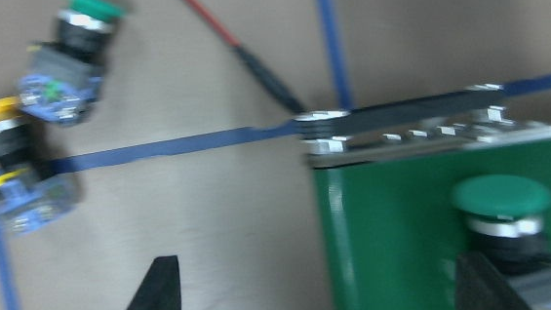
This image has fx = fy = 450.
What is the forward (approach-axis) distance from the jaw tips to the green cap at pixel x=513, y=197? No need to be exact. About 7 centimetres along the axis.
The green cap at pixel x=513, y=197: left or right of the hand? Going by the photo, right.
